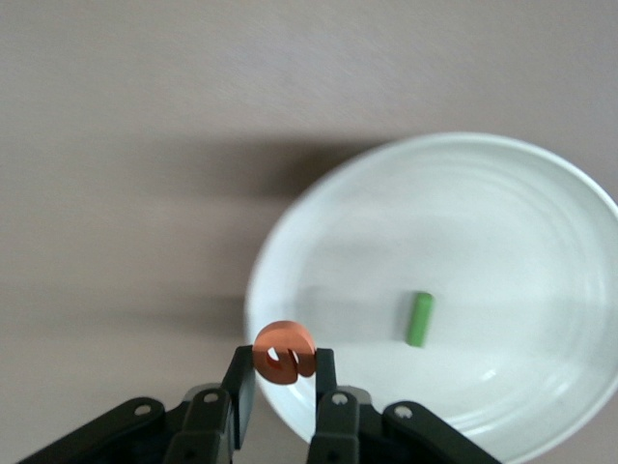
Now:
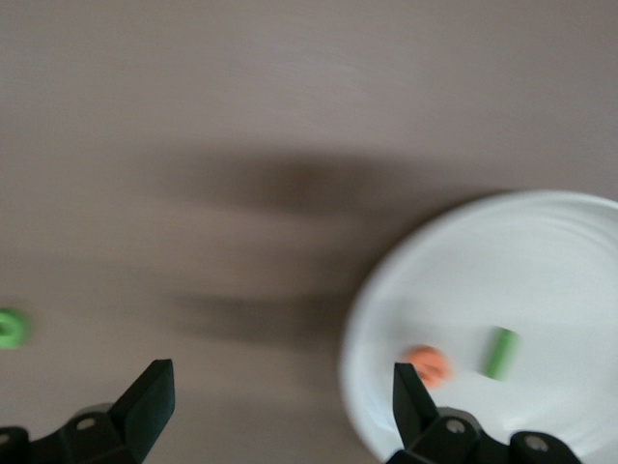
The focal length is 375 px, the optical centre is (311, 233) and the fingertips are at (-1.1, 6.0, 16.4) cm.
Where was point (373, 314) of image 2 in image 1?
[269, 291]
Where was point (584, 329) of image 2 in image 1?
[507, 284]
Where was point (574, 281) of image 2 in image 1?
[490, 234]
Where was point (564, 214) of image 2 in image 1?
[470, 160]
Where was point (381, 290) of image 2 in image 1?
[274, 264]
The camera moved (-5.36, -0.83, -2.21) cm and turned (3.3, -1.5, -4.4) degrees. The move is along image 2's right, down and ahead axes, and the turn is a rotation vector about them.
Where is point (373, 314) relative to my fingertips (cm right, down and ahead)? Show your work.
Same point in image 1: (269, 291)
Lens distortion: small
Without the rotation = (269, 291) rotated by (-3.3, 1.5, 4.4) degrees = (273, 310)
Disparity in x = 273 - 373 = -100 px
Pixels from centre = 273 - 311 = -38 px
Depth = (focal length * move right - pixels from centre * move ahead) / disparity = (375 * (-5.36) - (-38) * (-2.21)) / (-100) = (-2010 - 83.98) / (-100) = -2093.98 / (-100) = 20.9 cm
Right of the camera = (x - centre x) * depth / focal length = (373 - 311) * 20.9 / 375 = 3.5 cm
Down from the camera = (y - centre y) * depth / focal length = (314 - 233) * 20.9 / 375 = 4.5 cm
From the fingertips = (right, down, depth) - fingertips = (3.5, 4.5, 20.9) - (-1.1, 6.0, 16.4) = (4.6, -1.5, 4.5) cm
Between the fingers? no
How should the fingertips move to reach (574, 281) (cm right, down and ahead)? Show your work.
Same point in image 1: (490, 234)
Lens distortion: small
Without the rotation = (490, 234) rotated by (-3.3, 1.5, 4.4) degrees = (501, 270)
Disparity in x = 501 - 574 = -73 px
Pixels from centre = 501 - 311 = 190 px
Depth = (focal length * move right - pixels from centre * move ahead) / disparity = (375 * (-5.36) - 190 * (-2.21)) / (-73) = (-2010 - (-419.9)) / (-73) = -1590.1 / (-73) = 21.8 cm
Right of the camera ~ 15.5 cm
Down from the camera ~ 2.8 cm
From the fingertips = (right, down, depth) - fingertips = (15.5, 2.8, 21.8) - (-1.1, 6.0, 16.4) = (16.6, -3.2, 5.4) cm
Between the fingers? no
